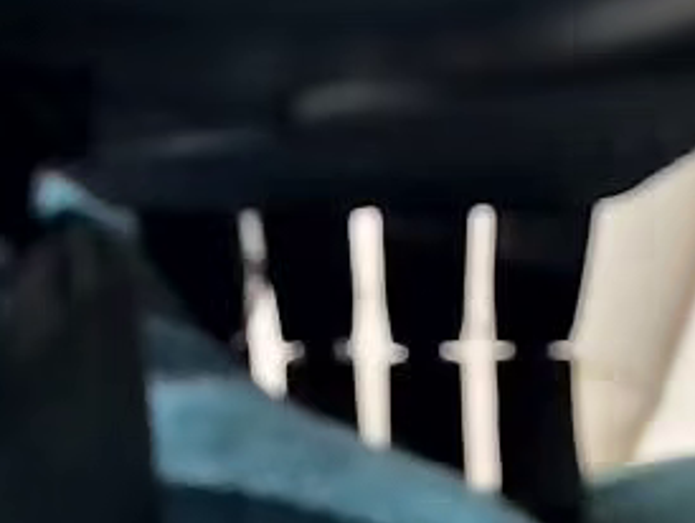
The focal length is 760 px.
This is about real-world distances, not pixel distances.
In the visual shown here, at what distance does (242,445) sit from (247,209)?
0.027m

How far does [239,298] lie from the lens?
0.111 m

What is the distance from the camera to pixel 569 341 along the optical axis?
113 mm

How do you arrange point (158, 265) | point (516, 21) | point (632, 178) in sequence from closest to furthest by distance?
point (516, 21) < point (632, 178) < point (158, 265)

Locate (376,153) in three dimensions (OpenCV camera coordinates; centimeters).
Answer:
(0.3, -1.0, 7.3)

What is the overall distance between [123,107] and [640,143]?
0.153ft

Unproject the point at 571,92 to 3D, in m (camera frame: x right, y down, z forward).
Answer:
(0.019, -0.014, 0.065)

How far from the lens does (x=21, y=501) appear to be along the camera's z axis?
0.064m

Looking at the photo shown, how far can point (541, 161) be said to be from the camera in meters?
0.076

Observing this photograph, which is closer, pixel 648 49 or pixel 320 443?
pixel 648 49

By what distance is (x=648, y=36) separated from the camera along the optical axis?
60 millimetres

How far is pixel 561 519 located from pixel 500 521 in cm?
2.5

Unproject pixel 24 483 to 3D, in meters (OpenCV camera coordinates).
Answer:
(-0.027, 0.019, 0.064)

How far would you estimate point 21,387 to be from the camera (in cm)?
6.3

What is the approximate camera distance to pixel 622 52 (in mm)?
61

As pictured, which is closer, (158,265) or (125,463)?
(125,463)

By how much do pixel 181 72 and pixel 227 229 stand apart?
43mm

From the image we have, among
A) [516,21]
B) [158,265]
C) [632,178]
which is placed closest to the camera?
[516,21]

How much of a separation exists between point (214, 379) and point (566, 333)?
52 mm

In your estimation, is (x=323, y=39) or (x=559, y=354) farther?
(x=559, y=354)

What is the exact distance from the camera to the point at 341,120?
0.223 feet

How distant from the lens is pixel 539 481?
109mm
